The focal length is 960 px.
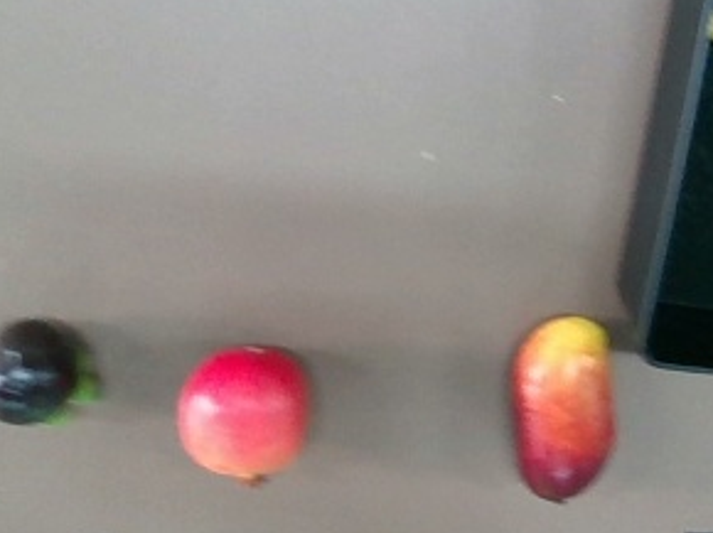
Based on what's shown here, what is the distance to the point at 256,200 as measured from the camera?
0.60 metres

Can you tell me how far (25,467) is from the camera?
2.165 ft

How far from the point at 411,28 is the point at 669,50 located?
15.8 centimetres

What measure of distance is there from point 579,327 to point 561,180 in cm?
9.4

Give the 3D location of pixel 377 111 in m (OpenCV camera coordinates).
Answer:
(0.014, -0.096, 0.586)

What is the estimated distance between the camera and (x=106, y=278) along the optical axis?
2.037 ft

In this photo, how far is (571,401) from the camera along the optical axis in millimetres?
588

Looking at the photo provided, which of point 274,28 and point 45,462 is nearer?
point 274,28

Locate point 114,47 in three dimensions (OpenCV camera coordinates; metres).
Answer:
(-0.143, -0.131, 0.580)

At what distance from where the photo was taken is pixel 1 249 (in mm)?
618

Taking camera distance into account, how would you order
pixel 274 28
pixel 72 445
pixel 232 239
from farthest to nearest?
pixel 72 445 > pixel 232 239 > pixel 274 28

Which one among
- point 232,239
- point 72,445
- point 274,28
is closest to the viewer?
point 274,28

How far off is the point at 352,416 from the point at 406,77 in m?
0.23

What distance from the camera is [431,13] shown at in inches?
22.39

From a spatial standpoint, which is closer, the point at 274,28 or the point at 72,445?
the point at 274,28

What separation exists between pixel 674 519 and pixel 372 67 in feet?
1.24

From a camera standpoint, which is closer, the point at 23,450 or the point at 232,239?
the point at 232,239

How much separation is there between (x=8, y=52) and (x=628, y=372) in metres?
0.44

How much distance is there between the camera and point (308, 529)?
2.190 feet

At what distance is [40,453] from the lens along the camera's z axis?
0.66m

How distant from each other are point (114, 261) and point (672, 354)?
1.133 feet

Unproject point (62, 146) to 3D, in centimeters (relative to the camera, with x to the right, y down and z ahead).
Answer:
(-17.6, -7.4, 59.8)

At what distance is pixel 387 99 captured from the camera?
0.58m
